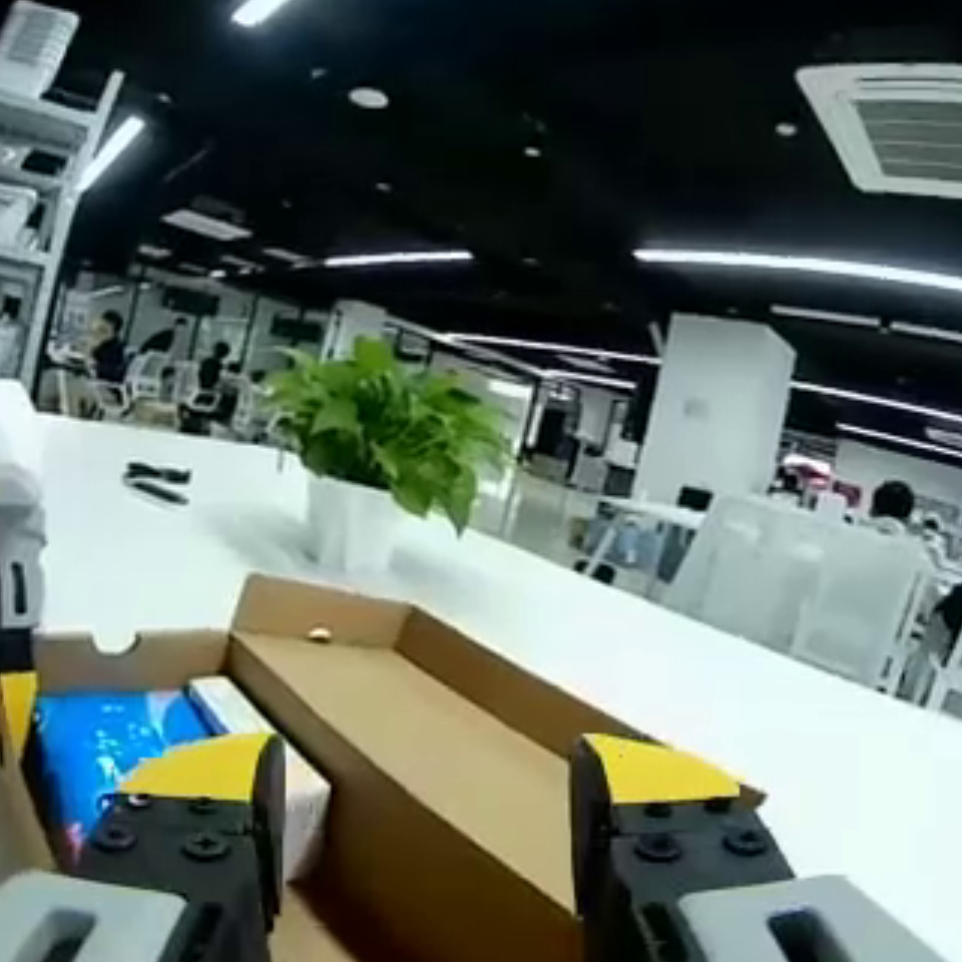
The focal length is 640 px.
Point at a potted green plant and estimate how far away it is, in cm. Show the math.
Pixel: (392, 437)
Opposite edges: (310, 468), (494, 413)
Span in pixels = sqrt((494 - 310)**2 + (468 - 413)**2) = 192 px
Actual span ~ 27.1 cm
Distance from the camera = focal length * actual span / span in pixels = 640 * 27.1 / 192 = 90.3 cm
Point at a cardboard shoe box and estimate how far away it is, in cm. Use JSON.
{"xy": [425, 942], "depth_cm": 22.6}
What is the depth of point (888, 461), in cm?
431.3
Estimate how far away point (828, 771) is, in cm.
49.1
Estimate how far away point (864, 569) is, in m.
0.904
